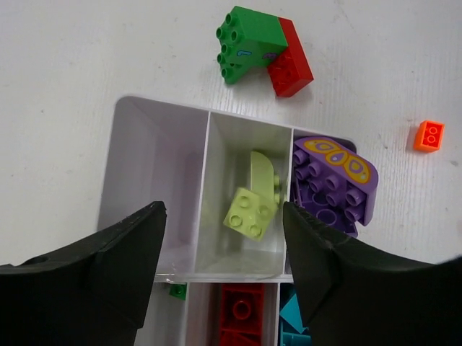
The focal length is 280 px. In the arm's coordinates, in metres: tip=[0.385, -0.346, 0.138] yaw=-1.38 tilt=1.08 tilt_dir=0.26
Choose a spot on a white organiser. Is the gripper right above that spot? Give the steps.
White organiser: pixel (206, 187)
Going straight down, the gripper lands at: (240, 215)
Error right in the picture: about -0.012 m
Error up in the picture: about 0.013 m
Picture right, in the arm's axes = (cos(yaw), sin(yaw)) = (cos(-1.38), sin(-1.38)) = (0.190, -0.982)
Picture up, in the arm's axes = (-sin(yaw), cos(yaw)) = (0.982, 0.190)
Move = error right * picture right + error up * picture up = -0.012 * (0.190, -0.982) + 0.013 * (0.982, 0.190) = (0.010, 0.014) m
New position = tip + move = (0.385, -0.346) + (0.010, 0.014) = (0.395, -0.332) m
Distance to move = sqrt(0.010^2 + 0.014^2) = 0.017 m
Lined up (within 0.02 m)? 0.017 < 0.02, so yes
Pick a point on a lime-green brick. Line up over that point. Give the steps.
Lime-green brick: pixel (250, 213)
Going straight down, the gripper lands at: (240, 215)
Error right in the picture: about 0.008 m
Error up in the picture: about 0.001 m
Picture right, in the arm's axes = (cos(yaw), sin(yaw)) = (cos(-1.38), sin(-1.38)) = (0.190, -0.982)
Picture up, in the arm's axes = (-sin(yaw), cos(yaw)) = (0.982, 0.190)
Move = error right * picture right + error up * picture up = 0.008 * (0.190, -0.982) + 0.001 * (0.982, 0.190) = (0.003, -0.008) m
New position = tip + move = (0.385, -0.346) + (0.003, -0.008) = (0.388, -0.354) m
Distance to move = sqrt(0.003^2 + (-0.008)^2) = 0.009 m
Already lined up (within 0.02 m)? 0.009 < 0.02, so yes
